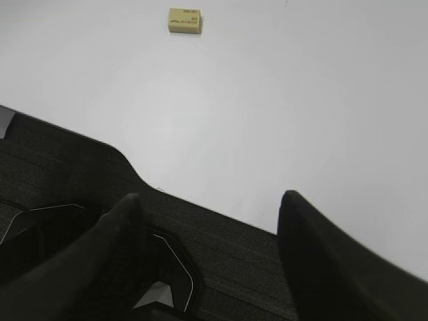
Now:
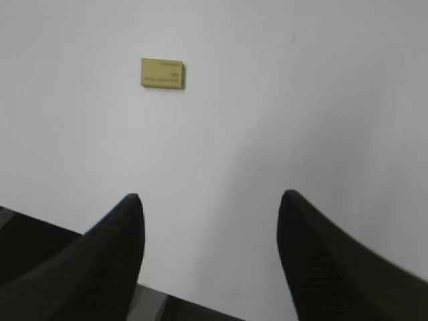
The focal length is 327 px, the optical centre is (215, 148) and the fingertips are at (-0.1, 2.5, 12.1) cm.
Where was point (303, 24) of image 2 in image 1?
out of view
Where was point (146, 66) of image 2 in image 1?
[173, 13]
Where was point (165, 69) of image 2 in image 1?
[187, 14]
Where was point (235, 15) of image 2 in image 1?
out of view
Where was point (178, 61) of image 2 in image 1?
[197, 9]
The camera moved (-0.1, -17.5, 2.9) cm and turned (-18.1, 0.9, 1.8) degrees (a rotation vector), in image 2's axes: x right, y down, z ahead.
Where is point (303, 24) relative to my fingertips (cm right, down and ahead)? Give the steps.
In image 1: out of view, so can't triangulate
Estimated depth ≈ 26.1 cm
Right of the camera = (x − centre x) × depth ÷ focal length = (303 − 215) × 26.1 ÷ 327 = 7.0 cm
Down from the camera = (y − centre y) × depth ÷ focal length = (24 − 148) × 26.1 ÷ 327 = -9.9 cm
Offset = (right, down, depth) − fingertips = (7.0, -9.9, 26.1) − (-0.1, 2.5, 12.1) = (7.1, -12.4, 14.0) cm
If I closed now, would that point be between the fingertips? no
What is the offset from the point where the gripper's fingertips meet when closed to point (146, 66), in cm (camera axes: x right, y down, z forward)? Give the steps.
In image 1: (173, 13)
Lens distortion: small
Corrected for the turn = (173, 13) rotated by (18.1, -0.9, -1.8) degrees = (151, -130)
Parallax in y = -130 − 66 = -196 px
Pixels from centre = -130 − 148 = -278 px
Depth = (focal length × move down − pixels from centre × move ahead) ÷ parallax = (327 × (-17.5) − (-278) × 2.9) ÷ (-196) = (-5722.5 − (-806.2)) ÷ (-196) = -4916.3 ÷ (-196) = 25.1 cm
Right of the camera = (x − centre x) × depth ÷ focal length = (146 − 215) × 25.1 ÷ 327 = -5.3 cm
Down from the camera = (y − centre y) × depth ÷ focal length = (66 − 148) × 25.1 ÷ 327 = -6.3 cm
Offset = (right, down, depth) − fingertips = (-5.3, -6.3, 25.1) − (-0.1, 2.5, 12.1) = (-5.2, -8.8, 13.0) cm
If I closed now, would that point be between the fingertips? no
